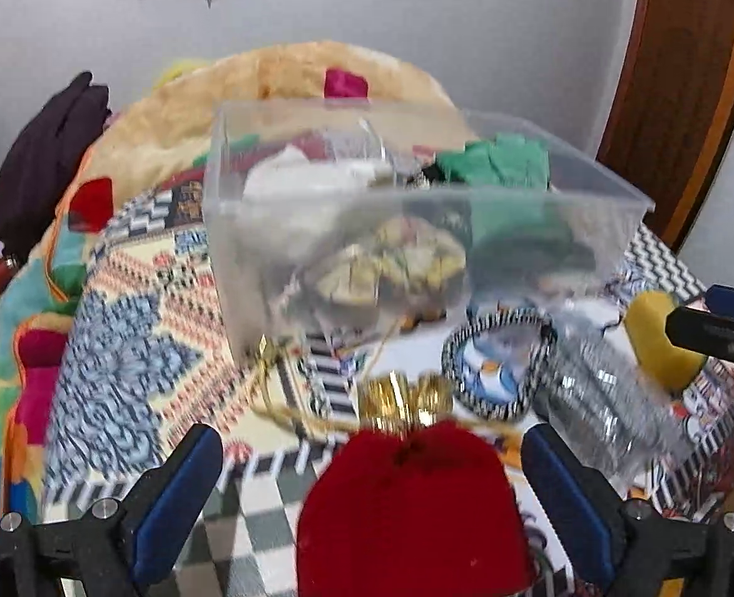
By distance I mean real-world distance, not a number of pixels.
> Please determine how far apart pixel (619,111) and pixel (382,232) are. Tell me briefly.
The distance separating pixel (619,111) and pixel (382,232) is roughly 2300 millimetres.
> Can you tell if pixel (632,290) is closer to the camera than pixel (367,208)?
No
> camera to pixel (382,232) distance pls
Tell me briefly.
Pixel (382,232) appears at a camera distance of 150 millimetres.
